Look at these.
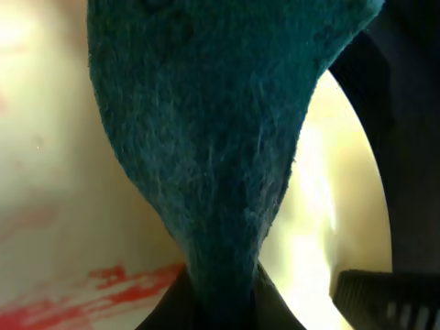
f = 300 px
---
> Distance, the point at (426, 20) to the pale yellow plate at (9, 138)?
20.8 centimeters
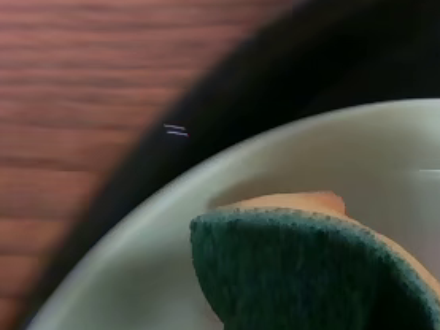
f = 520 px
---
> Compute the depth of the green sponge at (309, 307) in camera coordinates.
7.7 centimeters
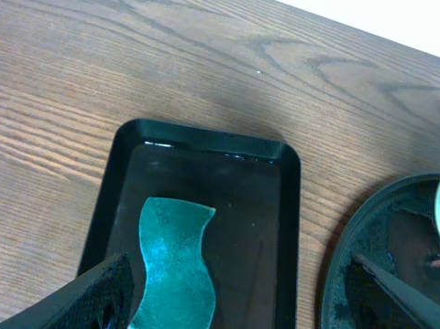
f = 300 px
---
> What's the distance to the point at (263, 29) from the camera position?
41.8 centimeters
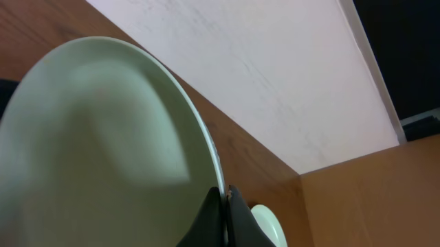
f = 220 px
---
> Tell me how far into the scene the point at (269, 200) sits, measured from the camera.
64.6 centimeters
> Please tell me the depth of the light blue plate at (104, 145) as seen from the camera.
13.7 centimeters
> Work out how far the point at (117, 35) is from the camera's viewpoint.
43.8 centimeters
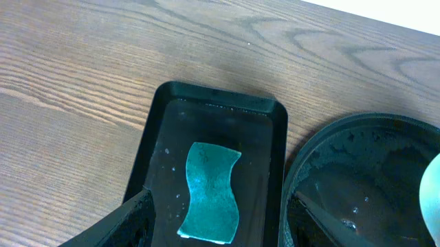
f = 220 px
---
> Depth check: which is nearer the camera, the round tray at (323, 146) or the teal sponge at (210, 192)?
the teal sponge
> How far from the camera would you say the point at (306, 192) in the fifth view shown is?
31.2 centimeters
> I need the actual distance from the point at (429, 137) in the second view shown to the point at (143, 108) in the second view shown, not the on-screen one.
7.2 centimeters
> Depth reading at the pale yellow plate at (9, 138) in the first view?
8.6 centimeters
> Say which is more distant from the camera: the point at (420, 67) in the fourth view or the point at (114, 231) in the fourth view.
the point at (420, 67) in the fourth view
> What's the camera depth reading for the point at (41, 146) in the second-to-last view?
14.5 centimeters
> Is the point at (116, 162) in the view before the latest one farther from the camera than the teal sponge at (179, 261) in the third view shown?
no
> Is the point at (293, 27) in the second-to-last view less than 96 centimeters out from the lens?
yes
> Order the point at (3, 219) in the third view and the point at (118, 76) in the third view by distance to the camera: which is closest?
the point at (3, 219) in the third view
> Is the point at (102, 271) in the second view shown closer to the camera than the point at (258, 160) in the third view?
yes
